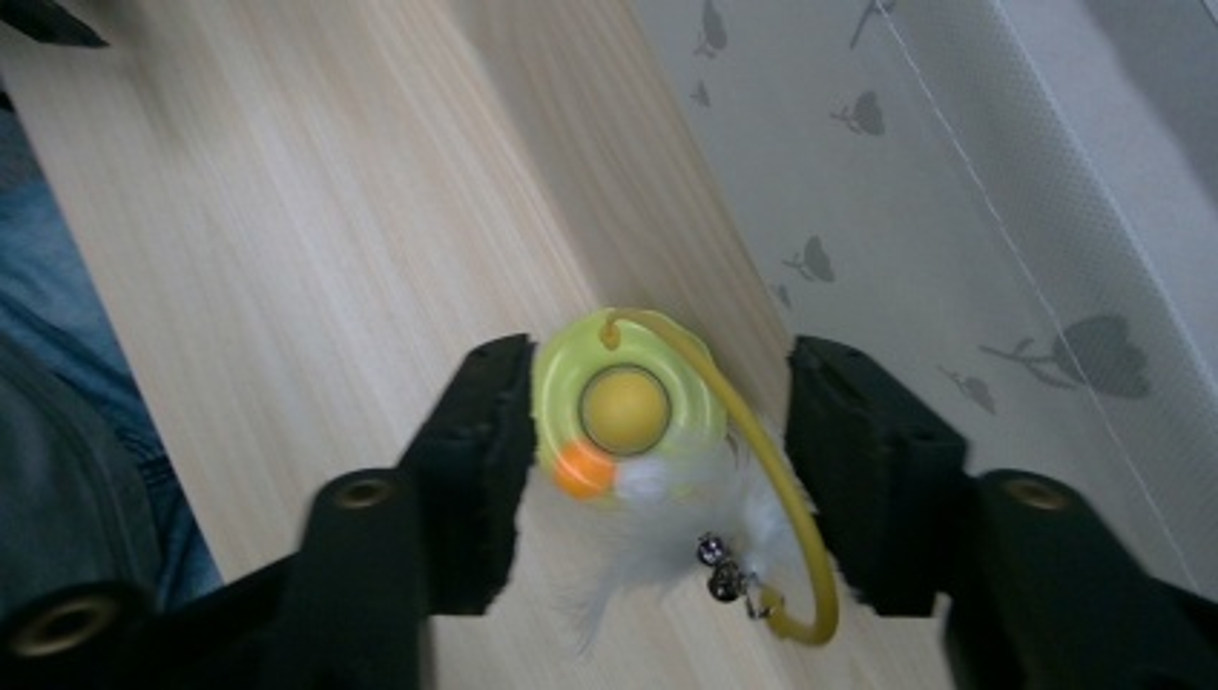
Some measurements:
check: width of the yellow disc located at <624, 406> < 0.07m?
yes
